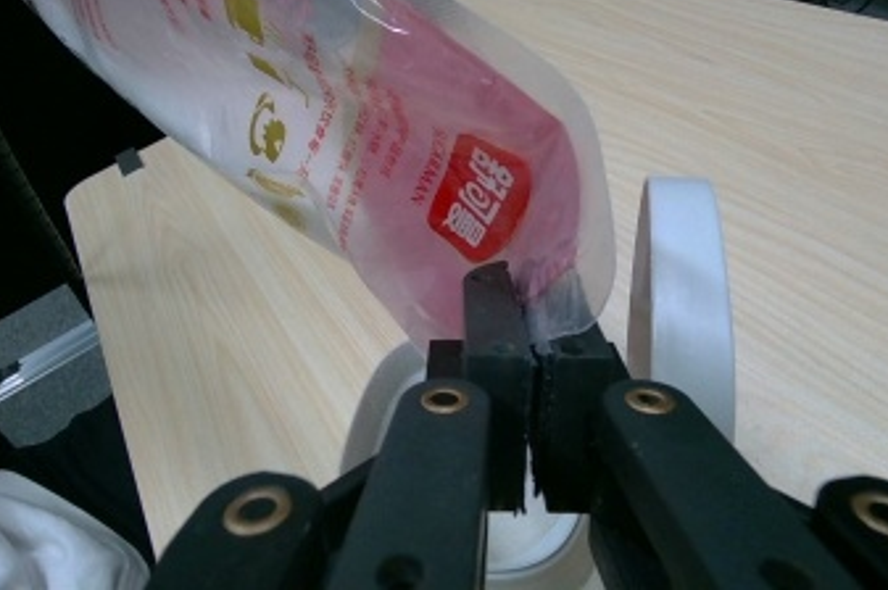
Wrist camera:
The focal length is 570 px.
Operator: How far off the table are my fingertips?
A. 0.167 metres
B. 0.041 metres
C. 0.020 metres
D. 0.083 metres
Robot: A.
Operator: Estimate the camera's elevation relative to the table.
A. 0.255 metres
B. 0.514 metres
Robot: A.
